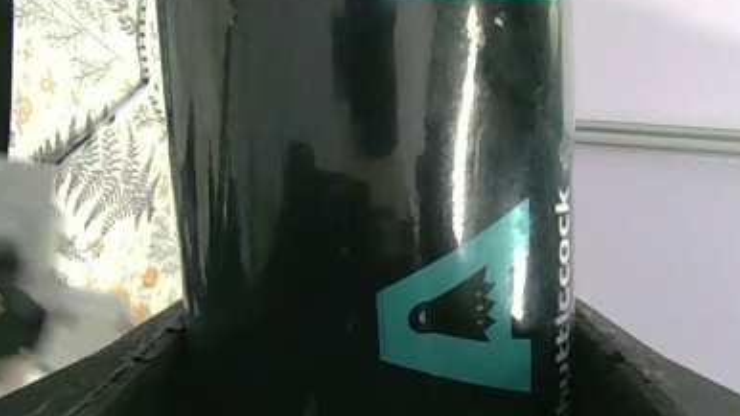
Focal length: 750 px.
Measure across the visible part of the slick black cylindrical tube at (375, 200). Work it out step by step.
True span ≈ 5.7 cm
Edge pixels: (178, 203), (567, 198)
Span in pixels = √((567 - 178)² + (203 - 198)²) = 389 px
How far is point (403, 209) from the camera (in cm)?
9.7
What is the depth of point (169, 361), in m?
0.109
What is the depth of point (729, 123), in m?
1.002
